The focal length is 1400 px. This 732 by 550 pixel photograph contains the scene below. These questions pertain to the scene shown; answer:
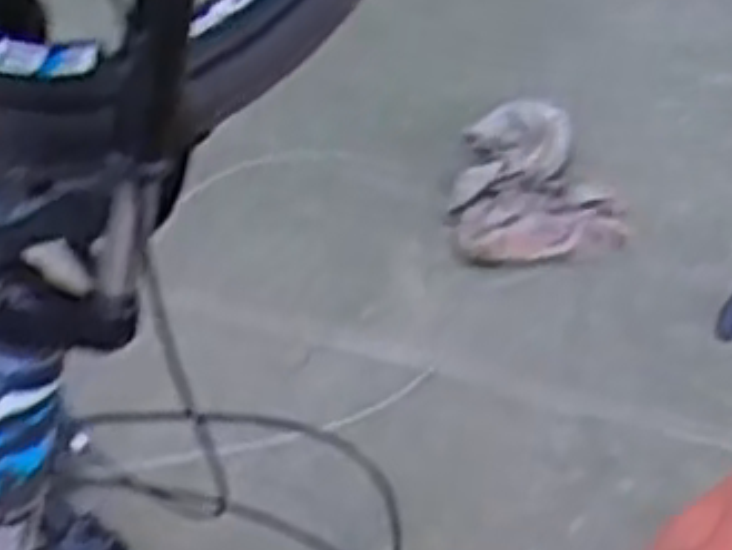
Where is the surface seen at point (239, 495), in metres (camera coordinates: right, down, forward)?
(-0.077, 0.134, 0.867)

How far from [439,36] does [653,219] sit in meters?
0.379

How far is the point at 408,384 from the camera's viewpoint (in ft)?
3.868

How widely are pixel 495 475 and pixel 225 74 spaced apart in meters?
0.438

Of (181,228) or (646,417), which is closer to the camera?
(646,417)

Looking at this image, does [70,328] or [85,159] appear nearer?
[85,159]

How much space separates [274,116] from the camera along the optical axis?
4.855 feet

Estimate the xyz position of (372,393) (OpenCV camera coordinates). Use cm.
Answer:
(0.6, 9.8, 117.5)

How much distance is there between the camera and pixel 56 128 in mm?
726

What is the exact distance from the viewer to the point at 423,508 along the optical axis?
1.072m

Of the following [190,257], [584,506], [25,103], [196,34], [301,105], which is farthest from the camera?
[301,105]

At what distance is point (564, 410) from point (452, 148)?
0.397 m

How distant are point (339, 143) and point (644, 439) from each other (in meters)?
0.550

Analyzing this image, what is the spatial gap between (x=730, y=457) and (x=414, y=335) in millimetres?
298

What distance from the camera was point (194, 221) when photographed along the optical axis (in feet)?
4.210

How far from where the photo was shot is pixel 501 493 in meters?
1.092

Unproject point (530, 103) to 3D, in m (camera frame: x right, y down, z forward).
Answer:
(0.171, -0.179, 1.448)

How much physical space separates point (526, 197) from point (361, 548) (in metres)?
0.493

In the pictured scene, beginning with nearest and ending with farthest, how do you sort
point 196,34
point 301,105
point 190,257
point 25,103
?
point 25,103, point 196,34, point 190,257, point 301,105

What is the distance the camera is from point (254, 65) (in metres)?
0.839

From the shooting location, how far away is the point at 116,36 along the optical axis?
0.745 m

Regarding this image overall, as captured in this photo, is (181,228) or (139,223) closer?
(139,223)

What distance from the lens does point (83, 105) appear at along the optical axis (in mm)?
736
